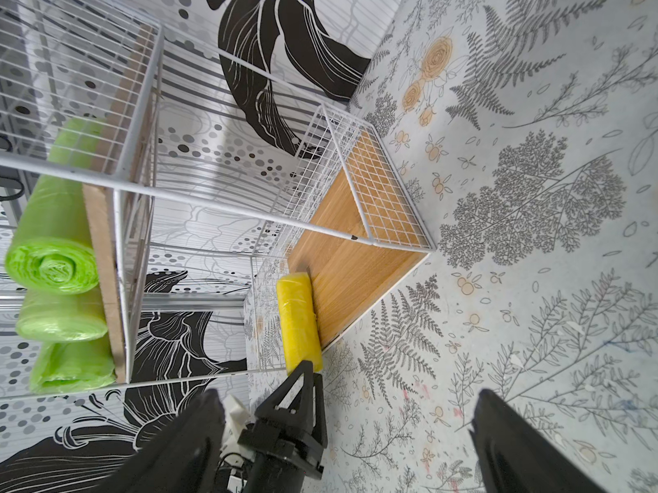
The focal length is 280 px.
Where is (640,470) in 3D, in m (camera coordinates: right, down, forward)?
(0.166, 0.112, 0.136)

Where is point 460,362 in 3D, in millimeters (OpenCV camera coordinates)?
(114, 93, 229)

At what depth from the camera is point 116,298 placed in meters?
0.207

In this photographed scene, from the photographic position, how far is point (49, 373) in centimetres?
24.2

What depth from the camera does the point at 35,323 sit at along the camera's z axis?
20.9cm

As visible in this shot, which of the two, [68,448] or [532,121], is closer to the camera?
[532,121]

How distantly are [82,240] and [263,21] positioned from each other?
1.103 ft

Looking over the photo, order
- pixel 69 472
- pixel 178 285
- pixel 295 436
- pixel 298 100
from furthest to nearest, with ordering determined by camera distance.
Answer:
pixel 178 285
pixel 69 472
pixel 298 100
pixel 295 436

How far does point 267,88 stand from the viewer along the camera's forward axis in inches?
17.06

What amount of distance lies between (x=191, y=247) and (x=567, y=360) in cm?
69.5

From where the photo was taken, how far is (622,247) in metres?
0.149

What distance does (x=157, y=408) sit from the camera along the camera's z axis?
663mm

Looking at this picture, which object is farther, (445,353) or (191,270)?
(191,270)

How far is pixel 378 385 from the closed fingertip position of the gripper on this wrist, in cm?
24.3

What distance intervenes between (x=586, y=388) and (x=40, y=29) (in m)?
0.605

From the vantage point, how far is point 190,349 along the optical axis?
76.0 centimetres

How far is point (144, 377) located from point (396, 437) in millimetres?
651

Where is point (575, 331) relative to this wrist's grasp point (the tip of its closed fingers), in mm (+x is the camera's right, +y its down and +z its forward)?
(149, 0, 69)

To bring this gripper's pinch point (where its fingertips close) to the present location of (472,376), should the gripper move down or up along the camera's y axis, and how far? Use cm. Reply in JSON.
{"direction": "down", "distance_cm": 4.9}

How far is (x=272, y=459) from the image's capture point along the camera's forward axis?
28.7 cm

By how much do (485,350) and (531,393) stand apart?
38mm

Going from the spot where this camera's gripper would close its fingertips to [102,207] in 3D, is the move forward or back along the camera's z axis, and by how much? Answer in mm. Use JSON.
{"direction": "forward", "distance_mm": 53}

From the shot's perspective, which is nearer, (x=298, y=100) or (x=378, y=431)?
(x=378, y=431)

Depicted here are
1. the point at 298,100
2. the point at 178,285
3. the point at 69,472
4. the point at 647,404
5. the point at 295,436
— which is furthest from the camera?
the point at 178,285

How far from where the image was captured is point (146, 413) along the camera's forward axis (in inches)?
25.62

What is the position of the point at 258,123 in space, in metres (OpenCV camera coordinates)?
(-0.116, -0.193, 0.474)

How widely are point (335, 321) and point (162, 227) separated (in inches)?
17.50
